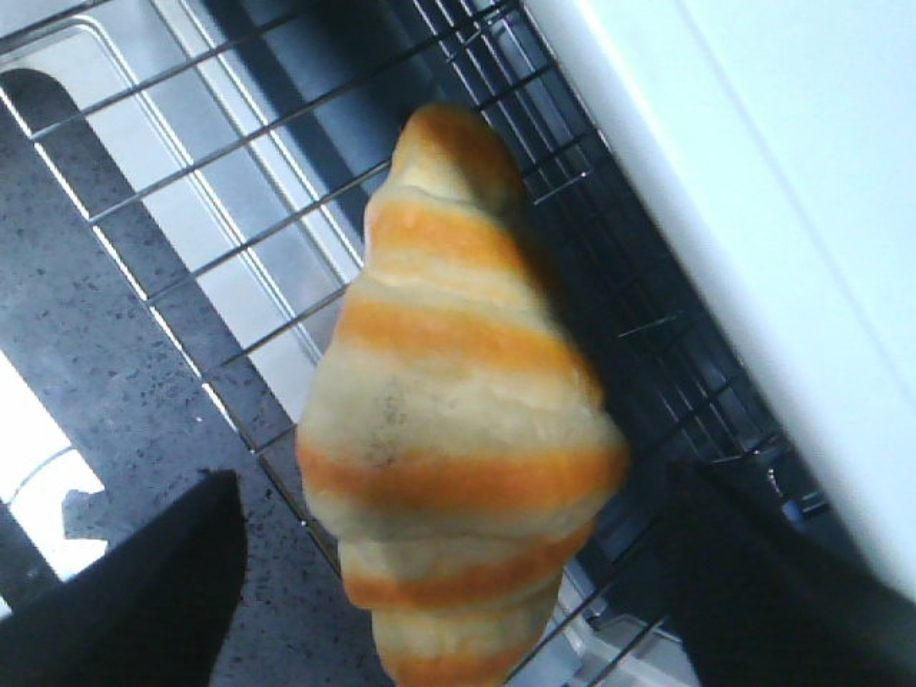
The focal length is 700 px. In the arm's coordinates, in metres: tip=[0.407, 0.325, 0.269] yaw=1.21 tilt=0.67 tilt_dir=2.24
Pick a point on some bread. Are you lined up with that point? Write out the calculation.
Bread: pixel (463, 454)
Where the gripper would land, going straight down: (410, 511)
Error right in the image ≈ 0.010 m
Error up in the image ≈ 0.011 m
Image right, in the arm's axes = (cos(yaw), sin(yaw)) = (cos(1.21), sin(1.21)) = (0.353, 0.936)
Image up, in the arm's axes = (-sin(yaw), cos(yaw)) = (-0.936, 0.353)
Move = error right * image right + error up * image up = 0.010 * (0.353, 0.936) + 0.011 * (-0.936, 0.353) = (-0.007, 0.013) m
Target = tip + move = (0.407, 0.325) + (-0.007, 0.013) = (0.400, 0.338) m
Length of the move = sqrt((-0.007)^2 + 0.013^2) = 0.015 m
Lined up (within 0.02 m)? 0.015 < 0.02, so yes
